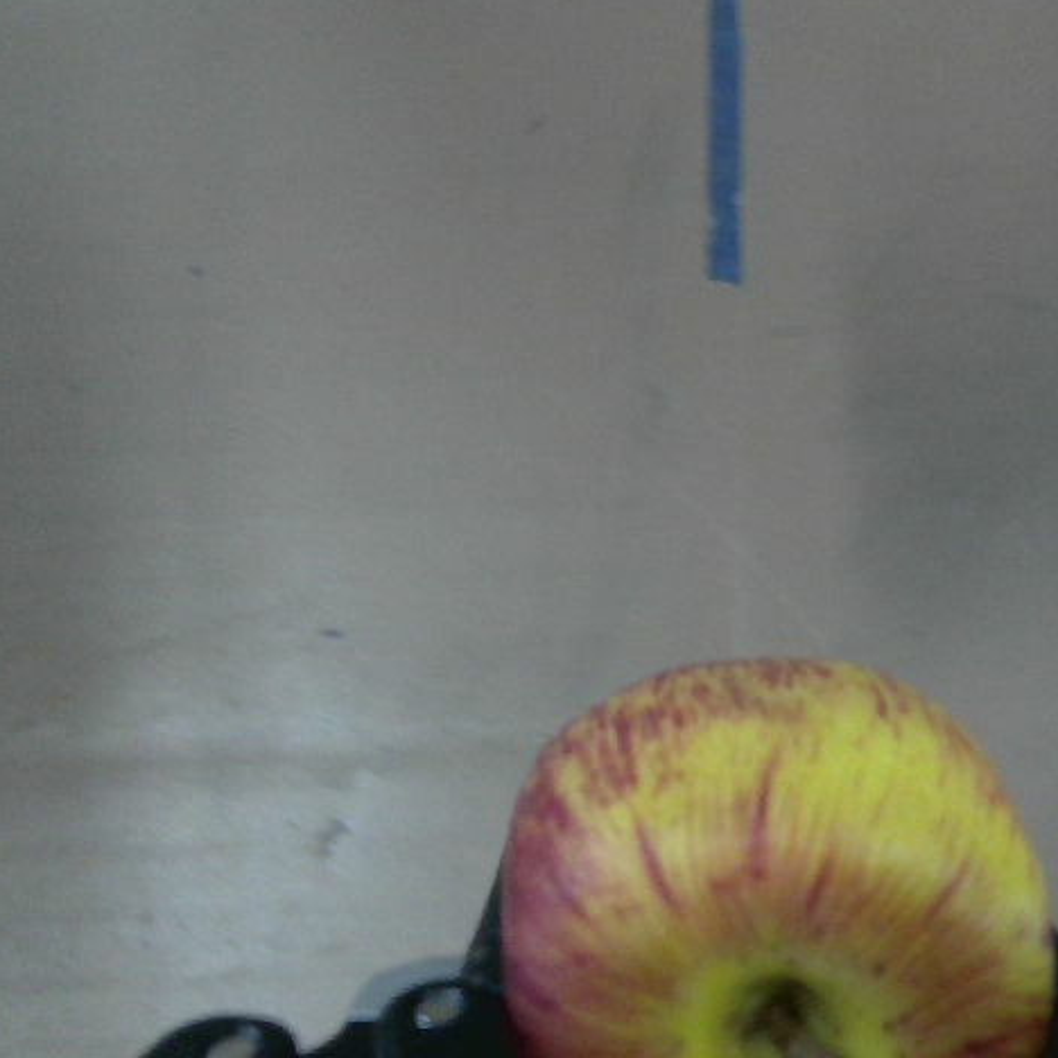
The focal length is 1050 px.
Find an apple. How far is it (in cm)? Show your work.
Position in the image: (769, 855)
Endpoints: (503, 859), (1036, 859)
Size in pixels = 1036 - 503 = 533 px
Actual size ~ 6.2 cm
Depth = focal length * actual size / size in pixels = 1050 * 6.2 / 533 = 12.2 cm
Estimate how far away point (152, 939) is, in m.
0.307
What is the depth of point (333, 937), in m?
0.308
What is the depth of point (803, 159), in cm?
30.8
